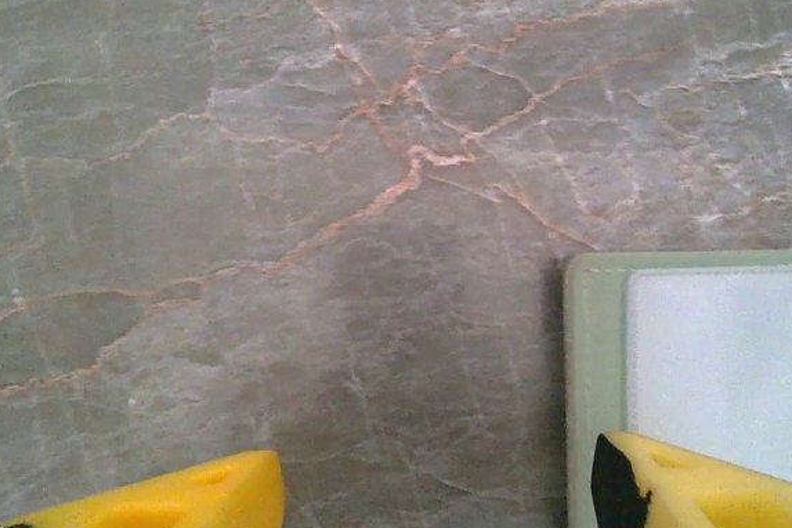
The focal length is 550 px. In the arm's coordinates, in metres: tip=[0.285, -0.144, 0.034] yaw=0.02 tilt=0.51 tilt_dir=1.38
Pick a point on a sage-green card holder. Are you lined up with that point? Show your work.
Sage-green card holder: pixel (705, 353)
Spot straight below the gripper: (425, 427)
Gap right in the picture ≈ 0.061 m
Gap up in the picture ≈ 0.015 m
Picture right, in the arm's axes = (cos(yaw), sin(yaw)) = (cos(0.02), sin(0.02)) = (1.000, 0.020)
Picture up, in the arm's axes = (-sin(yaw), cos(yaw)) = (-0.020, 1.000)
Move = gap right × picture right + gap up × picture up = 0.061 × (1.000, 0.020) + 0.015 × (-0.020, 1.000) = (0.061, 0.016) m
Target = tip + move = (0.285, -0.144) + (0.061, 0.016) = (0.346, -0.128) m
Length of the move = √(0.061² + 0.016²) = 0.063 m
Lined up (within 0.02 m)? 0.063 ≥ 0.02, so no
